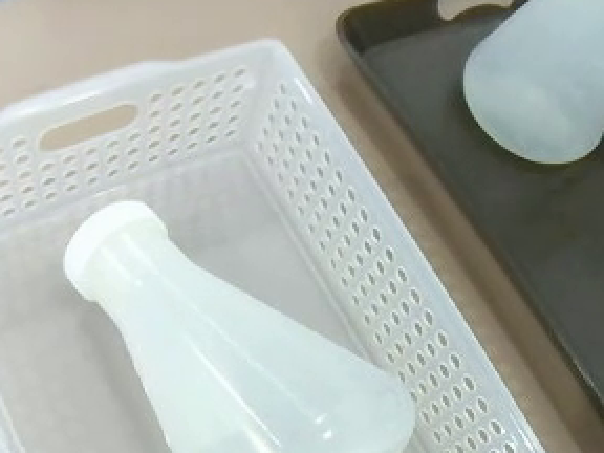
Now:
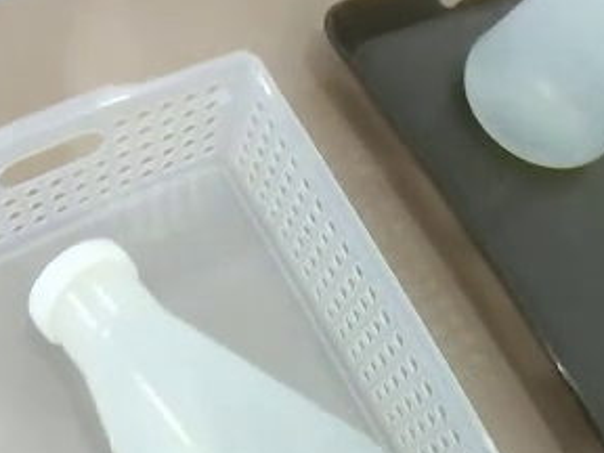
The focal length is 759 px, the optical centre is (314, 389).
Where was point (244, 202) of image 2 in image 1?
[262, 183]
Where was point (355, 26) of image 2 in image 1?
[363, 32]
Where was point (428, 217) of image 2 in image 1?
[431, 203]
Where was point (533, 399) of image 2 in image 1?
[532, 370]
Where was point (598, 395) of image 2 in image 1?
[592, 368]
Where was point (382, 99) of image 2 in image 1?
[389, 95]
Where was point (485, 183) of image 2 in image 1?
[483, 175]
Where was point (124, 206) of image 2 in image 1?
[150, 183]
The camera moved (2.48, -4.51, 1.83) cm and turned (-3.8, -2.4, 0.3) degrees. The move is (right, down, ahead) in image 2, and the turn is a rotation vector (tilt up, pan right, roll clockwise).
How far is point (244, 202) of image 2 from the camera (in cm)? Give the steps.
In image 1: (262, 183)
Lens distortion: small
Without the rotation = (262, 183) rotated by (3.8, 2.4, -0.3) degrees = (292, 129)
Shift in y = 129 - 202 = -73 px
Pixels from centre = 129 - 389 = -260 px
Depth = (focal length * move down - pixels from centre * move ahead) / shift = (759 * (-4.51) - (-260) * 1.83) / (-73) = (-3423.09 - (-475.8)) / (-73) = -2947.29 / (-73) = 40.4 cm
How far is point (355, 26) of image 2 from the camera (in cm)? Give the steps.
In image 1: (363, 32)
Lens distortion: too large to triangulate
Depth: about 42.9 cm
